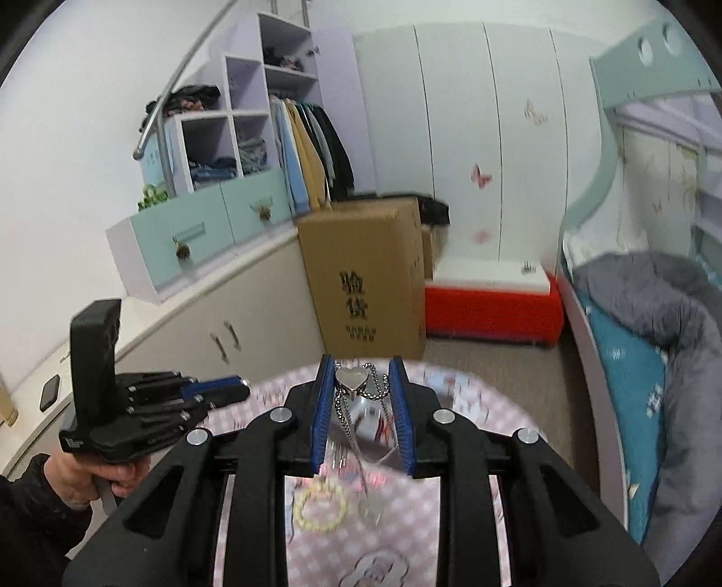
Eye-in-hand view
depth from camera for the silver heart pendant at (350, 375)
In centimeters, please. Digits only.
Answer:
12.1
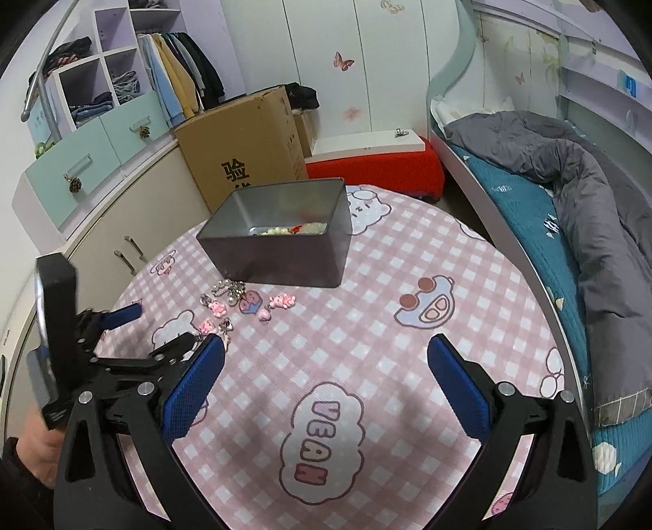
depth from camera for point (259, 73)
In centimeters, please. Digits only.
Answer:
115.8
